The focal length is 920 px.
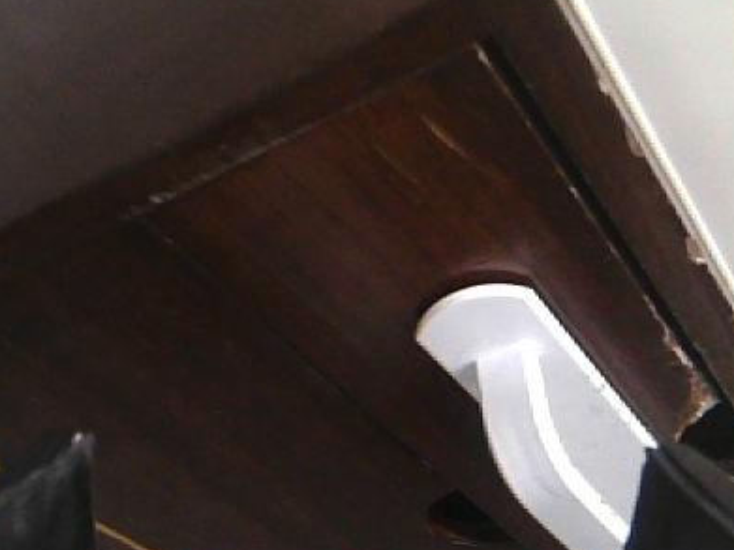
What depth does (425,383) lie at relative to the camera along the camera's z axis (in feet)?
0.757

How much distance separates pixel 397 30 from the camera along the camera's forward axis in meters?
0.156

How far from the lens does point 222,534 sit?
29.1cm

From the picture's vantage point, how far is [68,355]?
0.224 m

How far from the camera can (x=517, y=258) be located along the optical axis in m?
0.198

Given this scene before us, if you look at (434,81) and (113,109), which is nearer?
(434,81)

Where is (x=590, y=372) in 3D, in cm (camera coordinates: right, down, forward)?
(5.3, 2.3, 22.0)

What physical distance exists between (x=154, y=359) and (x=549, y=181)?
10.5cm

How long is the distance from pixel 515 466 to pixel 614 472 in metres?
0.045

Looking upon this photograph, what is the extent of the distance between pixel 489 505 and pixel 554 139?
13.9cm

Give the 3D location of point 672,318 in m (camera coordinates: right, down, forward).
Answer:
(0.070, 0.010, 0.212)

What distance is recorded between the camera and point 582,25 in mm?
163

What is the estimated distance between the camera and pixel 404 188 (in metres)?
0.183

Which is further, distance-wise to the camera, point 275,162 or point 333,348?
point 333,348

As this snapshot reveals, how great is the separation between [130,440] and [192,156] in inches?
4.14

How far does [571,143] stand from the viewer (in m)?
0.175

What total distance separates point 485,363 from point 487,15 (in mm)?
88

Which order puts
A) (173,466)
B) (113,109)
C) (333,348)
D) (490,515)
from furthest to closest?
1. (490,515)
2. (173,466)
3. (333,348)
4. (113,109)

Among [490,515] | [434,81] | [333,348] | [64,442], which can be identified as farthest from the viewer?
[490,515]

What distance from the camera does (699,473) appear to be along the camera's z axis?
10.4 centimetres

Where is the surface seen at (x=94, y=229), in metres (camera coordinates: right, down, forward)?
(-0.056, -0.009, 0.191)

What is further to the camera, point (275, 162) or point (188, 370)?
point (188, 370)

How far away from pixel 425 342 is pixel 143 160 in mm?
76
